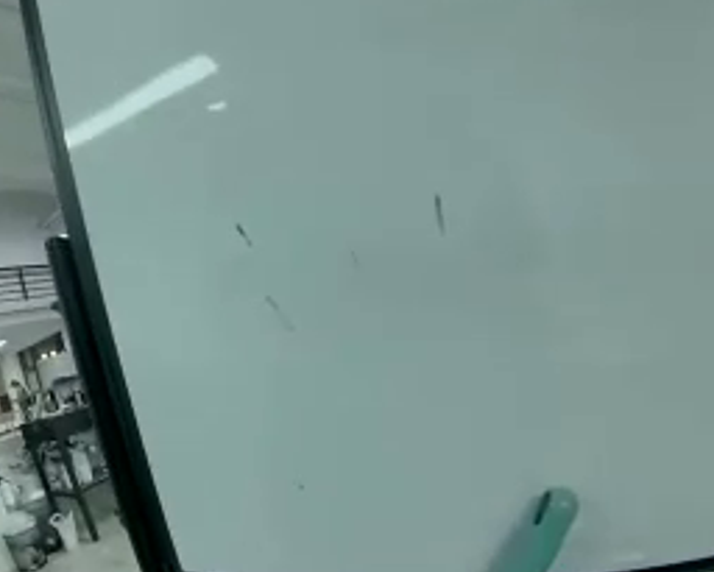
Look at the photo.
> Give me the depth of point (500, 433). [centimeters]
I'd say 23.4 cm.
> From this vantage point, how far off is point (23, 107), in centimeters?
That's 213.4 cm.
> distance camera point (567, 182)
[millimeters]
Maybe 229 mm.
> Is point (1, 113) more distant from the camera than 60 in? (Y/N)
Y
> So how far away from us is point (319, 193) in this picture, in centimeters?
25.3 cm from the camera.
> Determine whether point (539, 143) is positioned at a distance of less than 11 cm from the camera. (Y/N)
N
